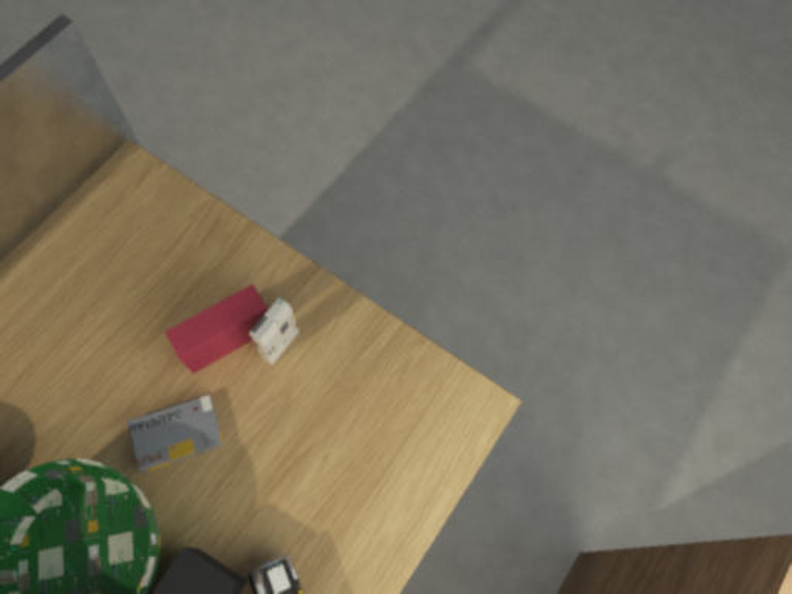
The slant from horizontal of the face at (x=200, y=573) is 0°.
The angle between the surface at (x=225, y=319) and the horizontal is 1°.
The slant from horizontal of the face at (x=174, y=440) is 0°.
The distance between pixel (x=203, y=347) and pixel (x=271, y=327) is 100 mm.
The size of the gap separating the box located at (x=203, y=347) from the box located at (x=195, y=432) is 39 mm.
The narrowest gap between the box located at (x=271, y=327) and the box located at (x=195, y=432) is 84 mm.
